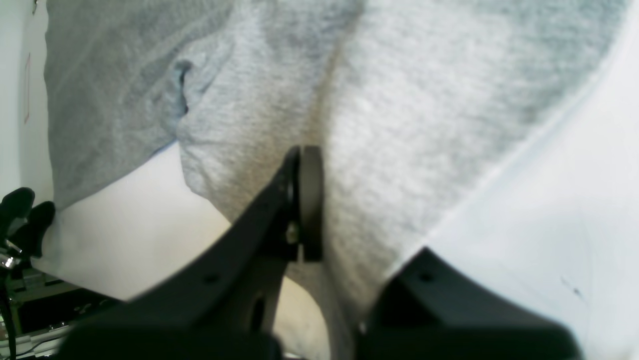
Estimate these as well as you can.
1. Which has the lower depth value, the spot at pixel x=80, y=171 or the spot at pixel x=135, y=222?
spot at pixel x=135, y=222
2. What's the distance from my viewpoint to the spot at pixel x=633, y=98? (Unit: cm)
7.4
3. How much distance separates the camera from the spot at pixel x=273, y=212? (Unit: cm)
8.4
4. Distance of the spot at pixel x=535, y=198 from the lens? (Unit: cm)
8.9
